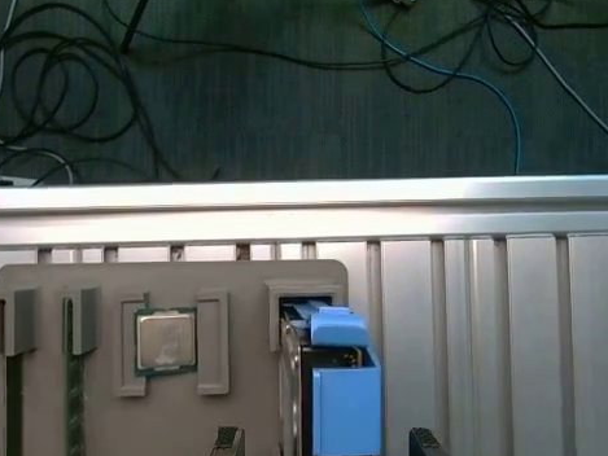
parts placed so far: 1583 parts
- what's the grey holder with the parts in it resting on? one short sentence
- it's resting on a ridged, silvery metal surface.
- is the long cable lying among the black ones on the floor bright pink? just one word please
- blue
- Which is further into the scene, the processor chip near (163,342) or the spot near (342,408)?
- The processor chip
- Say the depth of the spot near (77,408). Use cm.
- 28.1 centimeters
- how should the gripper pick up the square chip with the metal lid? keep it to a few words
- gently, by its edges
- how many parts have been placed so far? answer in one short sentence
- 1583 parts have been placed so far.
